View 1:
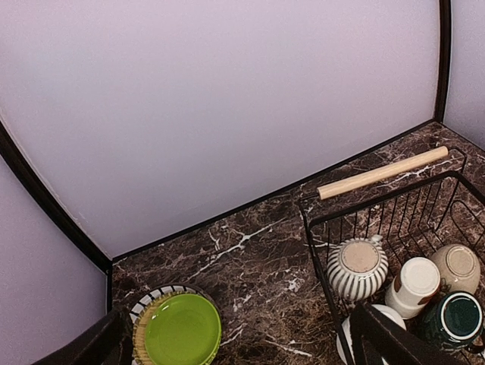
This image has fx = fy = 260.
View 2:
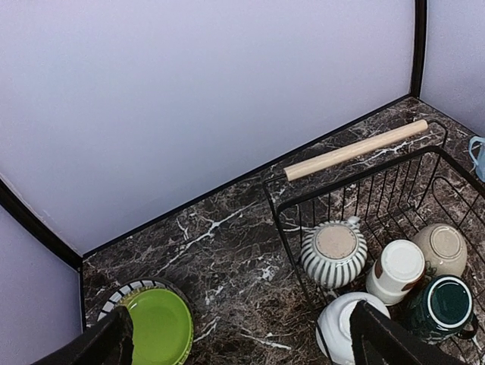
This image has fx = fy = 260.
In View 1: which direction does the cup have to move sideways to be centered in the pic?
left
